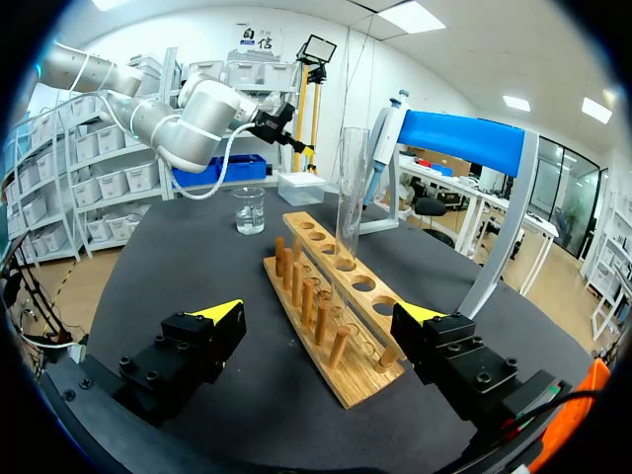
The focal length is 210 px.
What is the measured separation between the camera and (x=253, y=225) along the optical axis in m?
0.40

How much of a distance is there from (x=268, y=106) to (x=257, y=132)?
4.102 feet

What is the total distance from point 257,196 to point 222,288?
18.9 centimetres

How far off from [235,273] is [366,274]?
21.1cm

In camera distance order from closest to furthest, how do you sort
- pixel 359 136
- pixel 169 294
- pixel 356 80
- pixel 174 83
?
pixel 359 136
pixel 169 294
pixel 174 83
pixel 356 80

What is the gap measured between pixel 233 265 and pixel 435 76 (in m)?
4.53

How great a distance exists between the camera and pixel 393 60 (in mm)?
2284

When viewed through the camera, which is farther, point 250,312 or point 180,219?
point 180,219

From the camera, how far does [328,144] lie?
2.49 m

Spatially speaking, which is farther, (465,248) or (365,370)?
(465,248)

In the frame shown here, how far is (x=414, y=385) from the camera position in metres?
0.15

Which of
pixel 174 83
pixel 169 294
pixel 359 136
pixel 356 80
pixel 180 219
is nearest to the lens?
pixel 359 136

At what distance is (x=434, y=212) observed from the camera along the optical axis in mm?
1456

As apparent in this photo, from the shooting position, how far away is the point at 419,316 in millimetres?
78

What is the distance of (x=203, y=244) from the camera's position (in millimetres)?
362

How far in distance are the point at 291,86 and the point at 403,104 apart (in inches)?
65.87

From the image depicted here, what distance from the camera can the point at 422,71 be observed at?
256.5cm

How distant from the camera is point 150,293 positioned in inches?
8.87

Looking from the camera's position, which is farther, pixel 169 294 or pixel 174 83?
pixel 174 83

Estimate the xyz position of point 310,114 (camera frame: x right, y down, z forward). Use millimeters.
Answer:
(-115, -1378, 2188)

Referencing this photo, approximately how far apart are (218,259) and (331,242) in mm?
211

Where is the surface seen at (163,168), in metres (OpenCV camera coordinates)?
(-1.301, -0.518, 1.311)

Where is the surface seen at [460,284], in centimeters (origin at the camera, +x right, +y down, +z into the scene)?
(25.0, 9.6, 30.1)
